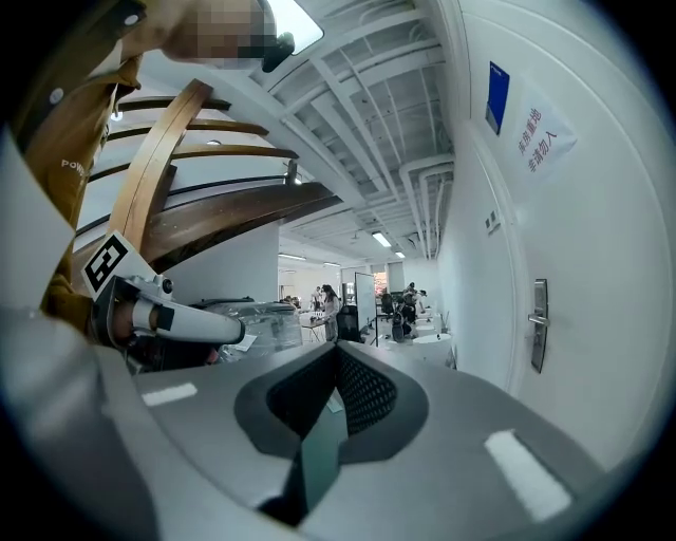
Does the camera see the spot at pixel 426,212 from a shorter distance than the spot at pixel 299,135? No.
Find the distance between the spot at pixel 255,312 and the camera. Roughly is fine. 1.0 m.
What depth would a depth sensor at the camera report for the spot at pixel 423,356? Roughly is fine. 2.3 m.
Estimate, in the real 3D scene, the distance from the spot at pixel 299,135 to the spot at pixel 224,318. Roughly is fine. 1.5 m.
